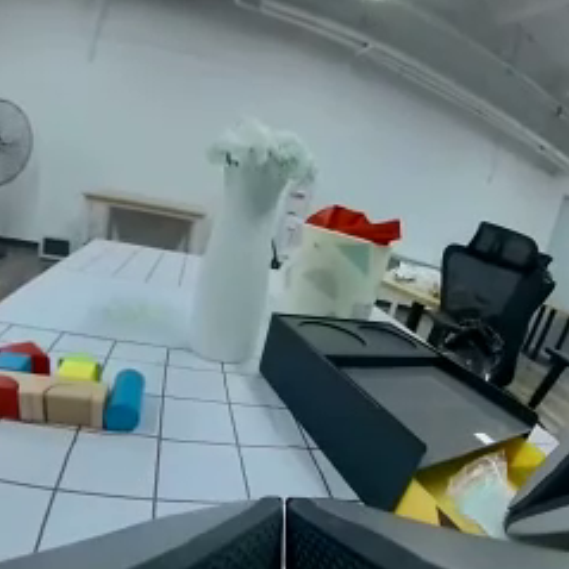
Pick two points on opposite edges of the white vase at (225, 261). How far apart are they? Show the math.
Actual span ~ 7.9 cm
Edges: (203, 258), (266, 268)
Apparent span = sqrt((266 - 203)**2 + (268 - 258)**2) = 64 px
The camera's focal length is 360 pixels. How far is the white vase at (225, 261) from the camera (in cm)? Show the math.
Depth = focal length * actual span / apparent span = 360 * 7.9 / 64 = 44.4 cm
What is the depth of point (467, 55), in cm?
331.6
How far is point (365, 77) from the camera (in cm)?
344.1
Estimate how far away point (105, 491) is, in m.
0.223
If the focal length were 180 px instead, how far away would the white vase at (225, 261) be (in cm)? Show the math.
Depth = focal length * actual span / apparent span = 180 * 7.9 / 64 = 22.2 cm
